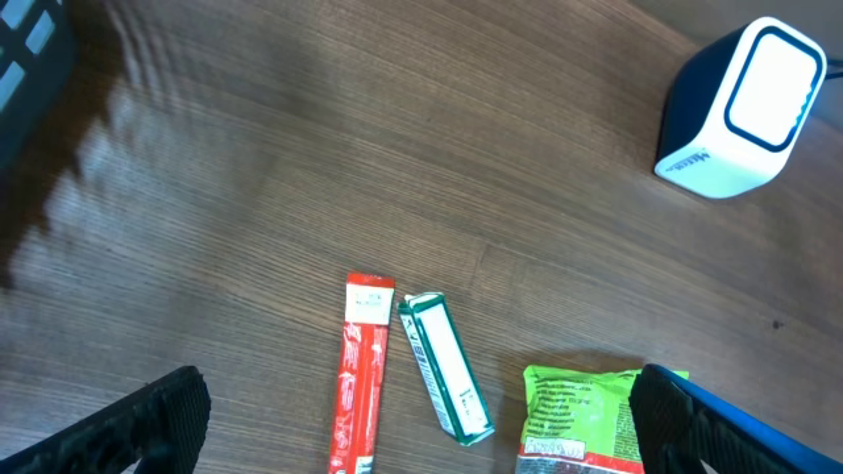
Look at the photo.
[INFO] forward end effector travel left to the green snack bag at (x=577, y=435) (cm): 14.1
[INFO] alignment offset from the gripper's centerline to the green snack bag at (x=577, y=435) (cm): right 11.2, down 18.9
